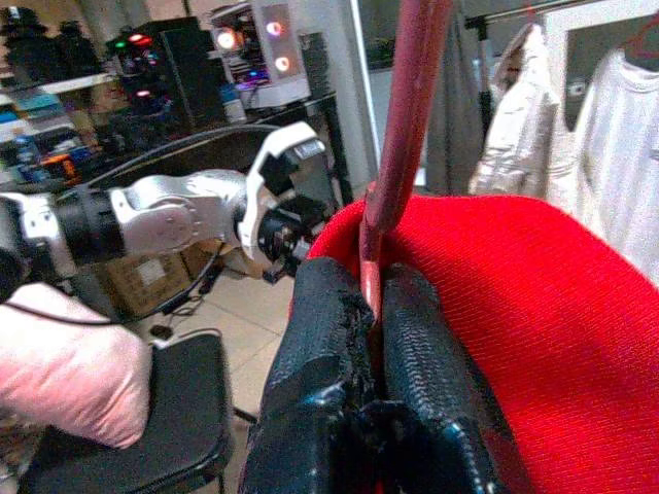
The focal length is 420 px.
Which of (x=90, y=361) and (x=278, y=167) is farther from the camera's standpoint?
(x=90, y=361)

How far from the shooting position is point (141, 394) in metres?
0.834

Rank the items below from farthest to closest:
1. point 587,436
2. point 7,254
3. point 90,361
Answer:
point 90,361
point 7,254
point 587,436

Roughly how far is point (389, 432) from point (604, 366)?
61mm

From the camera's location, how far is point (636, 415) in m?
0.087

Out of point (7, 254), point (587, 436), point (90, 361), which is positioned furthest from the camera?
point (90, 361)

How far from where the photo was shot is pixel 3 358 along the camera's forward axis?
692 mm

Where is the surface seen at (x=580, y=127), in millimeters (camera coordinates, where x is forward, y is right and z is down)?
(905, 553, -254)

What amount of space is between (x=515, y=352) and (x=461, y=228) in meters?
0.032

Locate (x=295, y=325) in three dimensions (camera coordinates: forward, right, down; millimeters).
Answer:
(69, -6, 14)

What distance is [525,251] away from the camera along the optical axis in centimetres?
10.3

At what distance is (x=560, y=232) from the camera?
108 mm

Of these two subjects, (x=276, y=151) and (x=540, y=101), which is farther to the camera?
(x=540, y=101)

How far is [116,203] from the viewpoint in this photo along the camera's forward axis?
1.067ft

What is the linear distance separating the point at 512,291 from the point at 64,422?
89.1 centimetres

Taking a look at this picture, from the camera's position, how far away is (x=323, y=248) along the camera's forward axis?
98 millimetres

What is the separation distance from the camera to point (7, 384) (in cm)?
69.0

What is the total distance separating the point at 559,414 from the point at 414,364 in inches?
2.10

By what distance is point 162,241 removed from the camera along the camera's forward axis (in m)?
0.344

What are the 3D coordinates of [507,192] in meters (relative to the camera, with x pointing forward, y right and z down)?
(0.886, 0.382, -0.106)

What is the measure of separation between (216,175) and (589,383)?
1.076ft

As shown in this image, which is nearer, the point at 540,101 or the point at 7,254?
the point at 7,254

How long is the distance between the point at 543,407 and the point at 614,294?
0.105 ft
